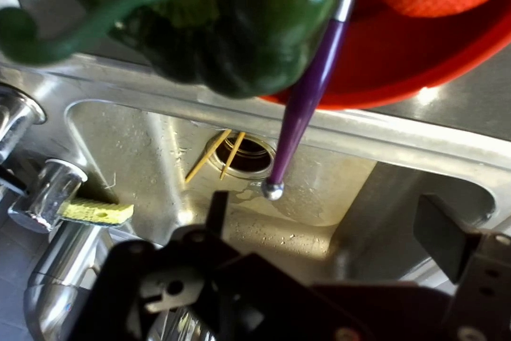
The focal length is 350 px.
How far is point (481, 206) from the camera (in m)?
0.291
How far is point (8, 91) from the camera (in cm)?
28.6
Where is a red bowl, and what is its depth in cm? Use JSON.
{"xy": [406, 53], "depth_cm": 13.8}
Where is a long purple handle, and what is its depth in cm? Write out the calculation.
Pixel: (309, 88)
Edge pixels: (290, 94), (316, 106)
Span in pixels = √((316 - 290)² + (106 - 94)²) = 29 px
True span ≈ 1.2 cm
Distance = focal length · true span / span in pixels = 350 · 1.2 / 29 = 14.5 cm
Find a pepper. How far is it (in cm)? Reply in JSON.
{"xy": [233, 45], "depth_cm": 8.9}
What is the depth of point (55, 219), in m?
0.357
